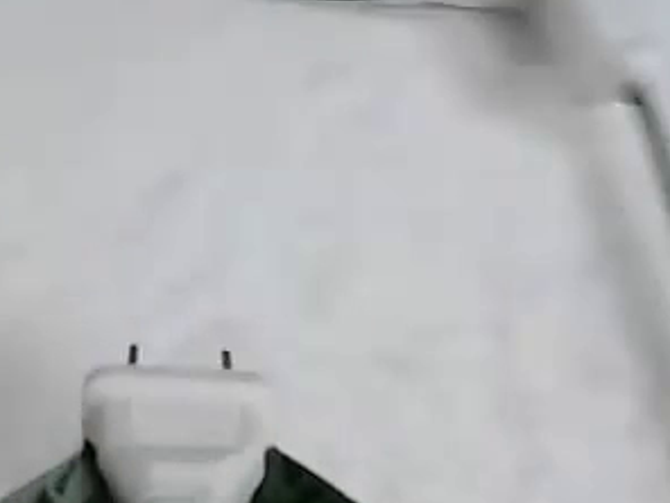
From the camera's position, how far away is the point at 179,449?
120 mm

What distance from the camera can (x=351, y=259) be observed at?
8.69 inches

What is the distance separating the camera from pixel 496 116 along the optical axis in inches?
9.60

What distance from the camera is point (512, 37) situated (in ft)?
0.836

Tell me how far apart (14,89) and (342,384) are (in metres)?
0.102

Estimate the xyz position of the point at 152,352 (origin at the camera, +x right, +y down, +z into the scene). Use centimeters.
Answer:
(-3.6, 2.0, 20.4)

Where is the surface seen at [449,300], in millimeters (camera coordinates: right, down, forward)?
(23, 10, 220)

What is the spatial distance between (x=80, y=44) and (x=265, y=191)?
60mm

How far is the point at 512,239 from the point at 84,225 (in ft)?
0.302

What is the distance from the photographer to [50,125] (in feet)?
0.748

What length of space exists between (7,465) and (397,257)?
91 mm

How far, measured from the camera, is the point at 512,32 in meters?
0.255

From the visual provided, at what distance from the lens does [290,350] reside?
0.208 m

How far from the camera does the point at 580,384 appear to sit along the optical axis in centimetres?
21.6

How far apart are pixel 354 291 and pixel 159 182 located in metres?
0.049

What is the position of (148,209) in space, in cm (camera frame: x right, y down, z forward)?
(-4.0, -0.9, 22.0)

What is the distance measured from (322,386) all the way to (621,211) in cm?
8.0

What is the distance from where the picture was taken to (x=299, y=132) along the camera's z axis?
235 mm
